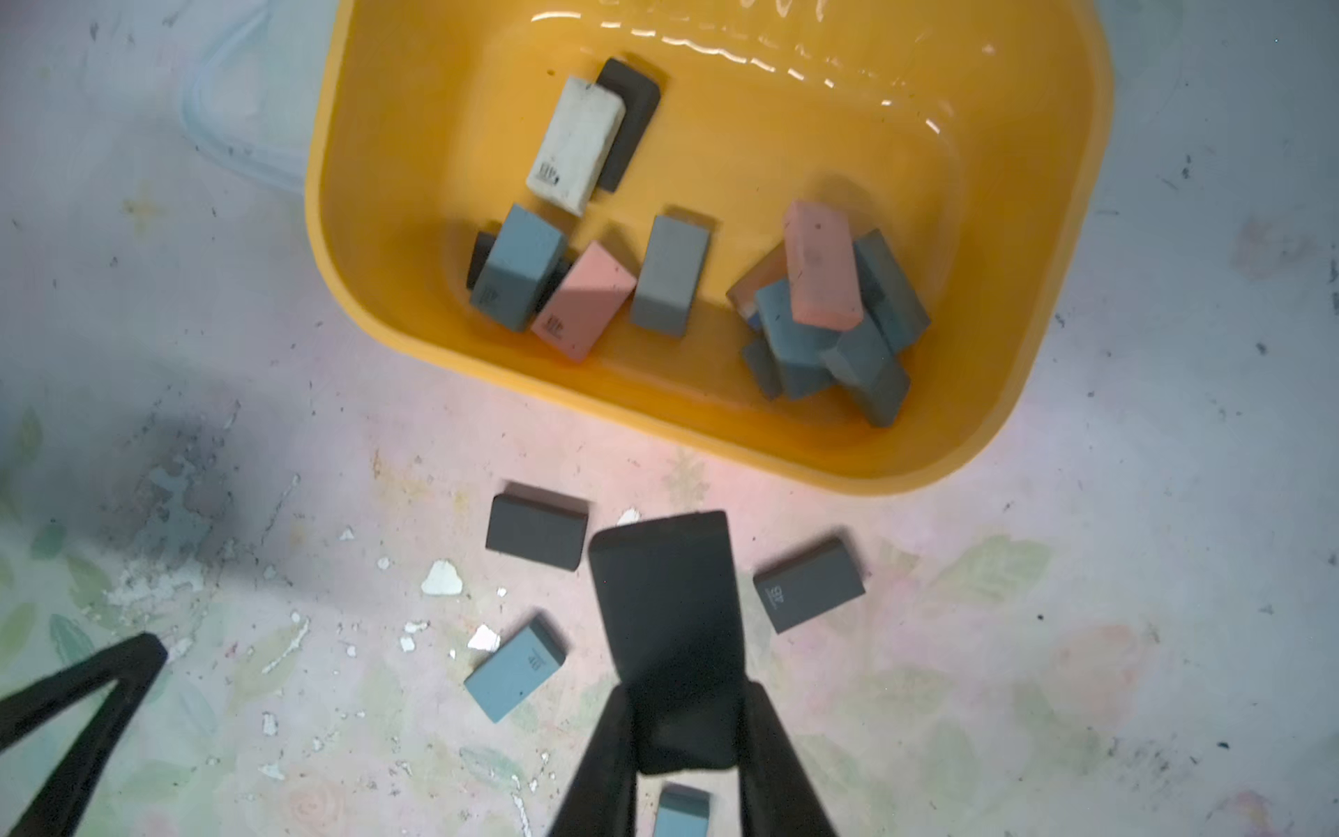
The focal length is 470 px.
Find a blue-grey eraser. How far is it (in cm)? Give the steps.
Position in the image: (513, 672)
Opposite edges: (477, 703), (554, 637)
Size in pixels = sqrt((554 - 477)**2 + (703 - 637)**2) = 101 px
Physical size ~ 4.7 cm
Depth = focal length * physical size / size in pixels = 470 * 4.7 / 101 = 21.9 cm
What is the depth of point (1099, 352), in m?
0.206
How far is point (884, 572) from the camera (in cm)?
21.9
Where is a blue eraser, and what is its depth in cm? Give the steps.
Position in the image: (890, 298)
Opposite edges: (856, 239), (914, 342)
Size in pixels = sqrt((914 - 856)**2 + (342 - 239)**2) = 118 px
Physical size ~ 4.5 cm
Depth = focal length * physical size / size in pixels = 470 * 4.5 / 118 = 17.9 cm
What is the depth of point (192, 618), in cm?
25.0
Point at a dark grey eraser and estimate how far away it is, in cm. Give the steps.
Position in the image: (816, 582)
Opposite edges: (764, 607), (854, 562)
Size in pixels = sqrt((854 - 764)**2 + (607 - 562)**2) = 101 px
Physical size ~ 4.5 cm
Depth = focal length * physical size / size in pixels = 470 * 4.5 / 101 = 20.9 cm
